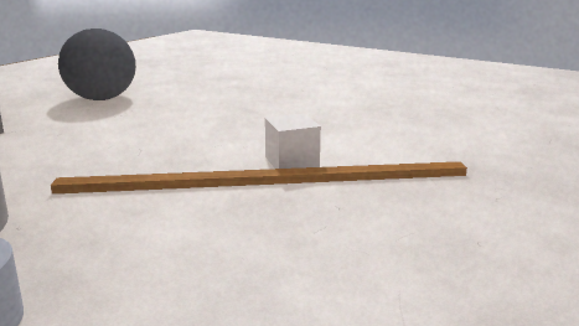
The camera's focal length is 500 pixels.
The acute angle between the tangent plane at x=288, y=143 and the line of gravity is 0°.
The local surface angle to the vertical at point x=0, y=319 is 0°.
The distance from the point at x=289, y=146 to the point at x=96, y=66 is 215 mm.
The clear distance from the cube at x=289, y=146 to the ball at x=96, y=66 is 180 mm.
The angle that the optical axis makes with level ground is 24°.
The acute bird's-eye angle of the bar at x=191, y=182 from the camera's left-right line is 6°.
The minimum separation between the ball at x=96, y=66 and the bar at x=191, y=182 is 158 mm.
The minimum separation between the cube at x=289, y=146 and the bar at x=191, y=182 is 6 mm.
